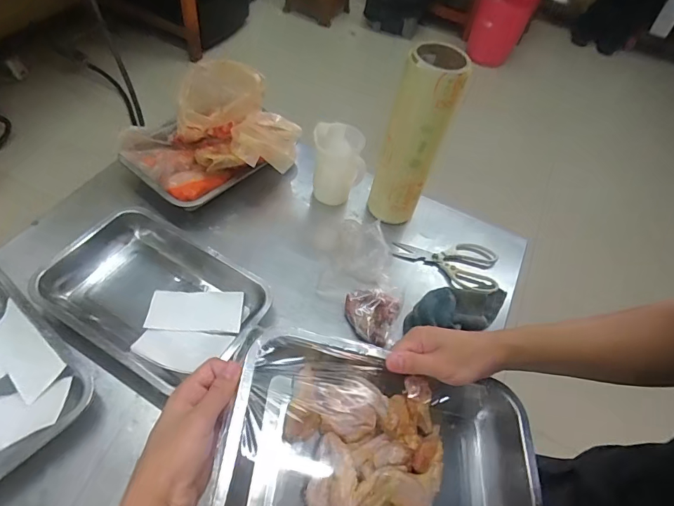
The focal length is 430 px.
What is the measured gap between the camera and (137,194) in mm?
806

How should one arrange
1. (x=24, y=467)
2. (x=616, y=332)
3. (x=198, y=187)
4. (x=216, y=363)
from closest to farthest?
(x=216, y=363) < (x=616, y=332) < (x=24, y=467) < (x=198, y=187)

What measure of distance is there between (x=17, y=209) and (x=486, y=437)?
2077 mm

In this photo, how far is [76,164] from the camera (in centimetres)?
205.3

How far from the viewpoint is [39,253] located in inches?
28.40

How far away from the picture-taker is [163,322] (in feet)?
2.188

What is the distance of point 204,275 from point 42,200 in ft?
5.469

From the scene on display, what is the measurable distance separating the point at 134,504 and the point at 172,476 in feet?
0.098

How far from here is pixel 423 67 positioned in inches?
23.33

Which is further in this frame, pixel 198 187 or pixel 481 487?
pixel 198 187

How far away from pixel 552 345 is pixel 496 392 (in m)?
0.081

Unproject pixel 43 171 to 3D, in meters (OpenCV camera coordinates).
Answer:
(-1.323, -0.368, 1.949)

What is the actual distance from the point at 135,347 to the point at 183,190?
0.934 feet

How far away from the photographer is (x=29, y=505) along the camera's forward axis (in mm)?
506

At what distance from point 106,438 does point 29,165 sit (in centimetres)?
183.0

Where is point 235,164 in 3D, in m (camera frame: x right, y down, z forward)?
(-0.179, -0.155, 0.763)

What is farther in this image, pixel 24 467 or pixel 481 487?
pixel 24 467

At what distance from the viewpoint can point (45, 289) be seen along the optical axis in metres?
0.640

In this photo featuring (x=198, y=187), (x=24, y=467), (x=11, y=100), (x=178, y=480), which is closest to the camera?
(x=178, y=480)

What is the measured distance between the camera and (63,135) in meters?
2.035

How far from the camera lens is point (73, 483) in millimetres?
528

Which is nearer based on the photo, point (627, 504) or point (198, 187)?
point (627, 504)

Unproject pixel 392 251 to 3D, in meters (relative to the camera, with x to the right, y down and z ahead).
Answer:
(0.102, -0.002, 0.789)
